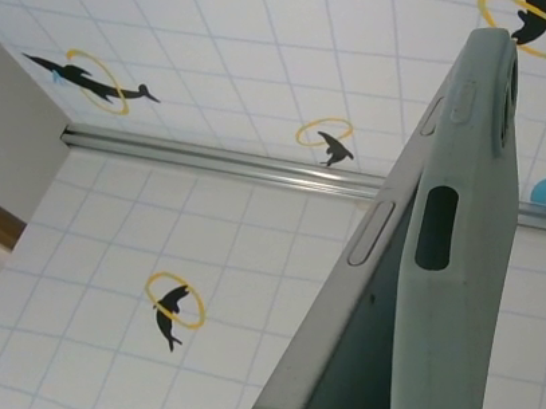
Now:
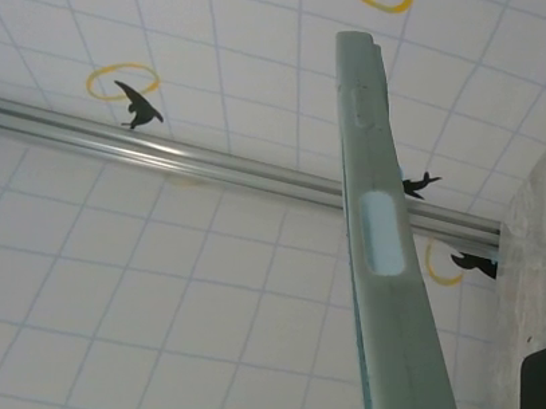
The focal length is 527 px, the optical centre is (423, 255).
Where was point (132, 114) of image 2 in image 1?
[329, 155]
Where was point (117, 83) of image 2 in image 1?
[319, 133]
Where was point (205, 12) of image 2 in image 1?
[393, 75]
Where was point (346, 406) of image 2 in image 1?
[520, 402]
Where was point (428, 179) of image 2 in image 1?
out of view
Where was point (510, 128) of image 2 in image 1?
out of view
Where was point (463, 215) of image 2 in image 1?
out of view
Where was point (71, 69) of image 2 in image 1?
[285, 125]
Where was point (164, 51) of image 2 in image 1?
[358, 107]
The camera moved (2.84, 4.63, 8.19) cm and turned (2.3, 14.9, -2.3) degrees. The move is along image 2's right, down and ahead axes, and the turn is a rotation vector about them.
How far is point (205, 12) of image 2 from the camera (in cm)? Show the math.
Same point in image 1: (393, 75)
Lens distortion: small
Without the rotation = (393, 75) rotated by (-2.3, -14.9, 2.3) degrees = (259, 86)
Parallax in y = 86 - 12 = 74 px
Pixels from centre = 86 - 255 = -169 px
Depth = (focal length * move down - pixels from centre * move ahead) / parallax = (527 * 4.63 - (-169) * 8.19) / 74 = (2440.01 - (-1384.11)) / 74 = 3824.12 / 74 = 51.7 cm
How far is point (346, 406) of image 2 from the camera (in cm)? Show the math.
Same point in image 1: (520, 402)
Lens distortion: small
Without the rotation = (520, 402) rotated by (-2.3, -14.9, 2.3) degrees = (376, 424)
Parallax in x = 376 - 346 = 30 px
Pixels from centre = 376 - 423 = -47 px
Depth = (focal length * move right - pixels from centre * move ahead) / parallax = (527 * 2.84 - (-47) * 8.19) / 30 = (1496.68 - (-384.93)) / 30 = 1881.61 / 30 = 62.7 cm
